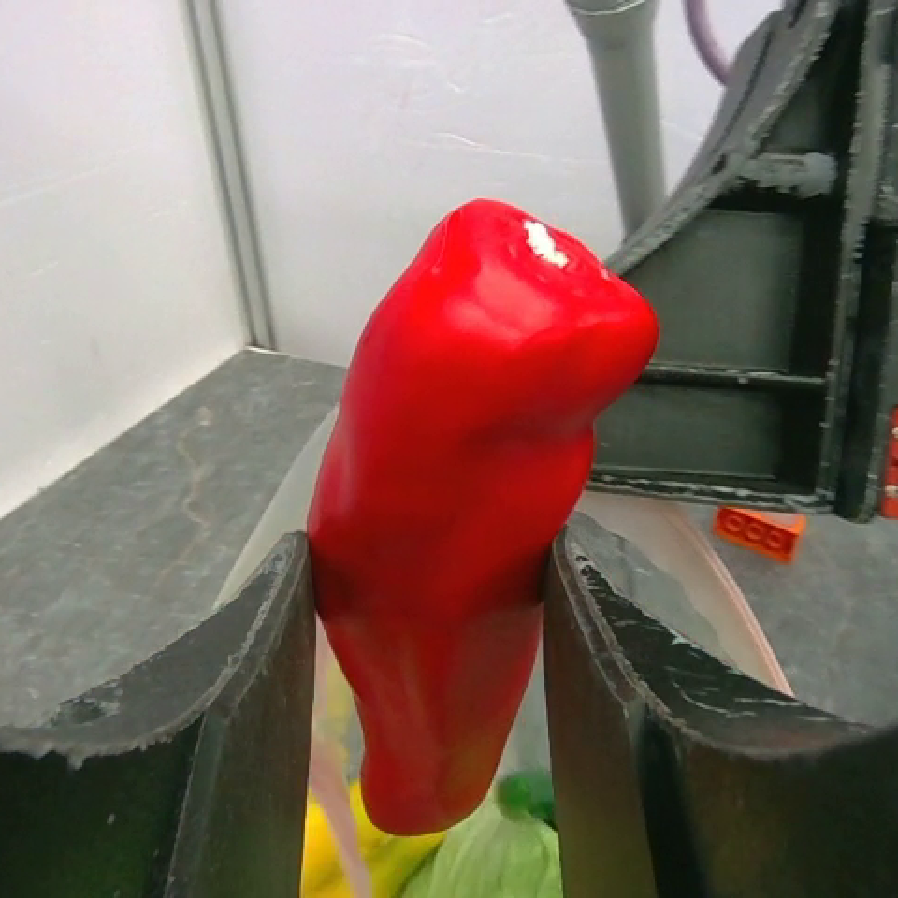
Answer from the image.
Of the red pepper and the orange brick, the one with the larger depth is the orange brick.
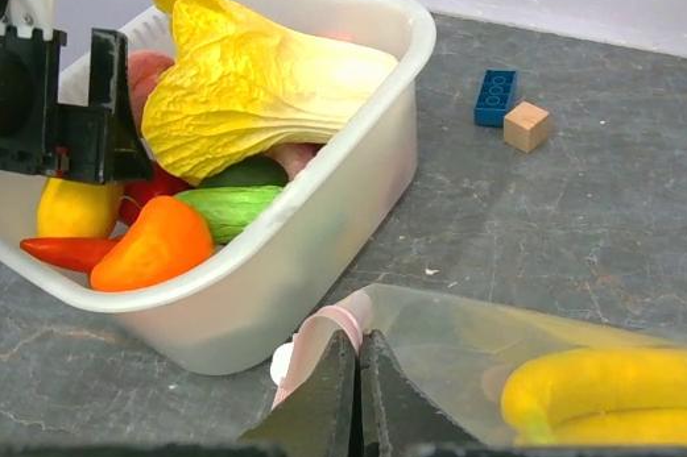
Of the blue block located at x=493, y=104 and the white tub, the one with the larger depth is the blue block.
